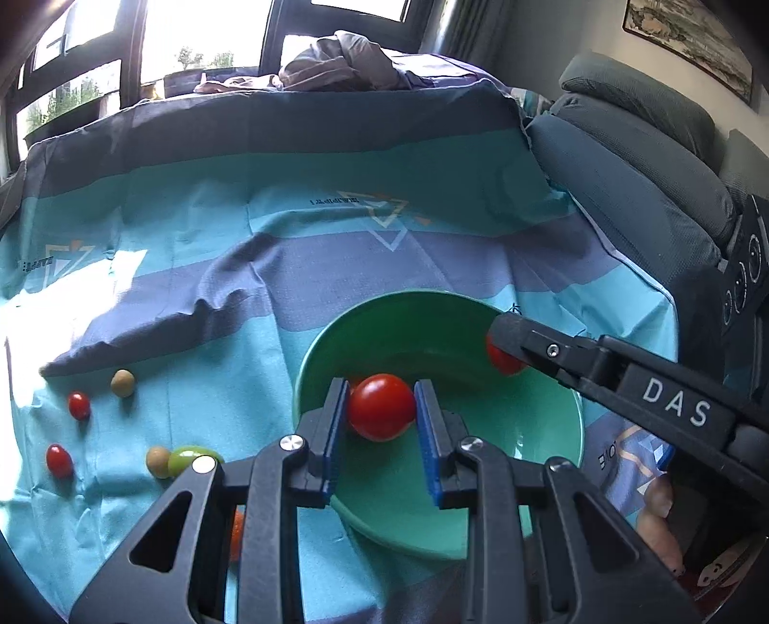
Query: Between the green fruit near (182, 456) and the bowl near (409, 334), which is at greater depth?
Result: The bowl.
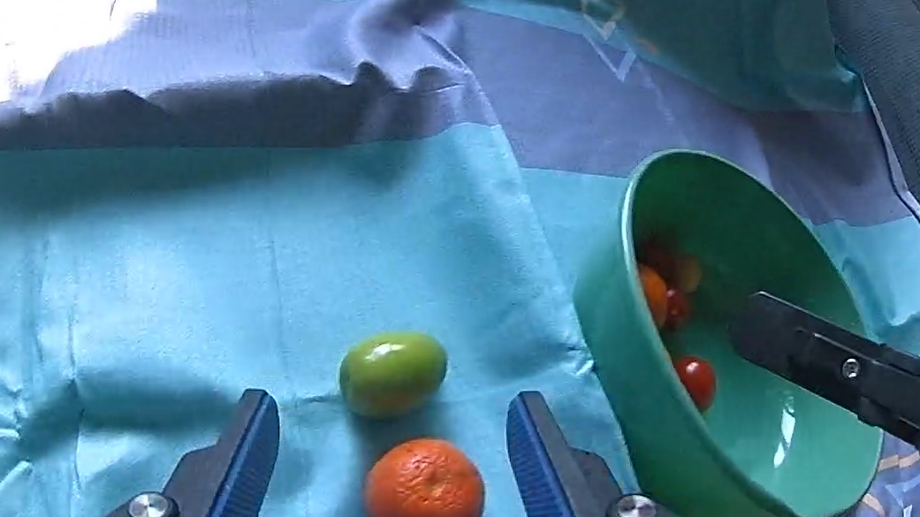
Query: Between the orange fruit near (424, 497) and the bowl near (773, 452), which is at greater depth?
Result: The bowl.
